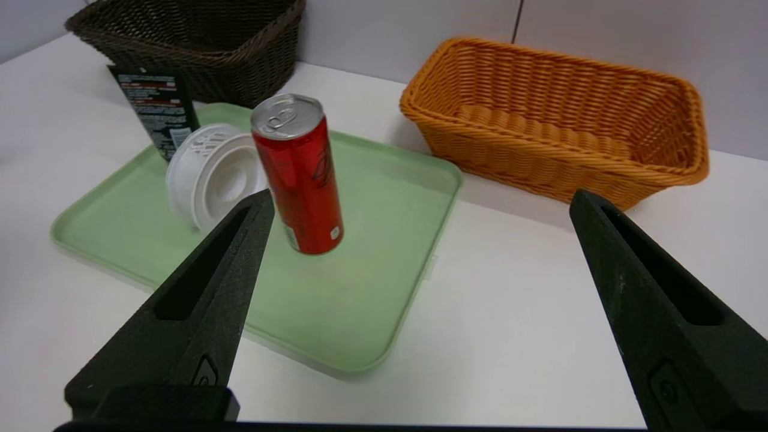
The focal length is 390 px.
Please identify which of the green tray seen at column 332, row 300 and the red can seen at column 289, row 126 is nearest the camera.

The nearer one is the red can.

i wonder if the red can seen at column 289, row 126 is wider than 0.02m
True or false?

true

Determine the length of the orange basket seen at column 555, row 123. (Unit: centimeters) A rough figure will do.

29cm.

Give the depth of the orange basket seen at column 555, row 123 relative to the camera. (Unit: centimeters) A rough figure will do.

The camera is 50cm from the orange basket seen at column 555, row 123.

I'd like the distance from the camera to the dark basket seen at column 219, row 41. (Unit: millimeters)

It's about 657mm away.

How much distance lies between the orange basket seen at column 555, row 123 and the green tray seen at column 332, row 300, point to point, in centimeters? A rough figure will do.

The distance is about 36cm.

